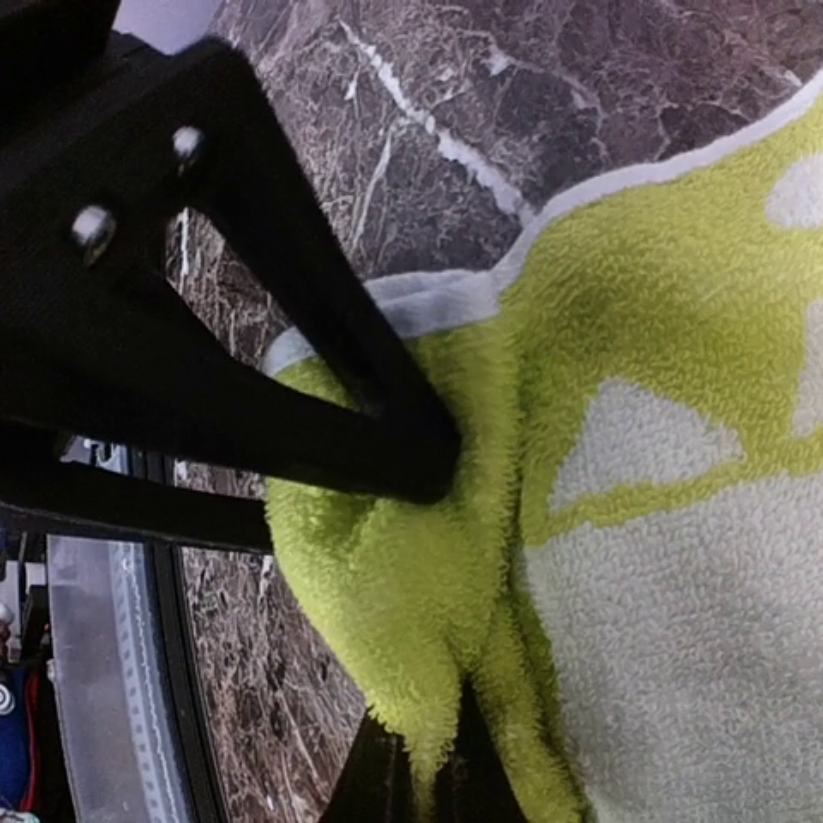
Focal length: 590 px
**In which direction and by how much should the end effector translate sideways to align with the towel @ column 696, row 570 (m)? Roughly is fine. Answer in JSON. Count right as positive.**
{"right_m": 0.03}

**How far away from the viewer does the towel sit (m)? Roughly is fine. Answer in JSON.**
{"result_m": 0.07}

